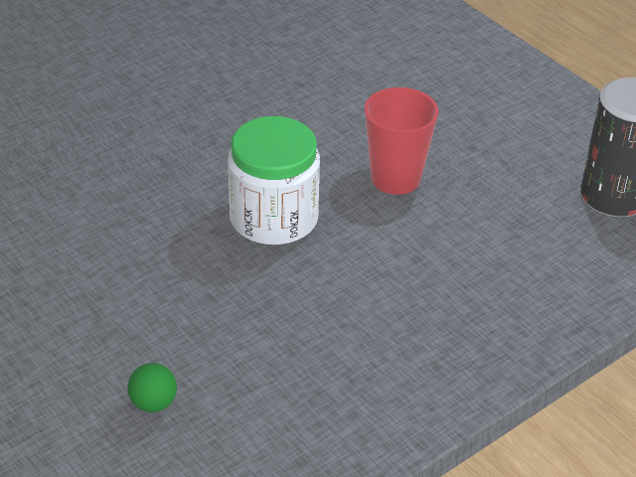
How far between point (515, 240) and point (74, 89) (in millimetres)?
494

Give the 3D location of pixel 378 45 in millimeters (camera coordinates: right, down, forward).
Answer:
(67, -214, 1472)

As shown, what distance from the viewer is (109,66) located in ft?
4.70

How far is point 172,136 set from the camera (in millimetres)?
1346

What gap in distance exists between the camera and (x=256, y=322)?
1160mm

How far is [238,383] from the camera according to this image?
110.9cm

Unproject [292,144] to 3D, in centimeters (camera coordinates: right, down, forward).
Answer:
(-2.3, -8.4, 119.1)

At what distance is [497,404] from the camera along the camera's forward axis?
3.602ft

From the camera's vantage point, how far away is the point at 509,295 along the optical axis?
1.19 m

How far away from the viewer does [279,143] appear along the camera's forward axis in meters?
1.19

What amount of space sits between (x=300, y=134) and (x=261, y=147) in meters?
0.04

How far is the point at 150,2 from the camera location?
60.03 inches

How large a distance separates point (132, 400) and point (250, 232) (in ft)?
0.73

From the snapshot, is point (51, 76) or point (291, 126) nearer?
point (291, 126)

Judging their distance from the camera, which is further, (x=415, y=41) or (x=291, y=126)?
(x=415, y=41)

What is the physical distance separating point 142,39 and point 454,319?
52.5 cm

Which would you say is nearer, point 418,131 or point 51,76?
point 418,131
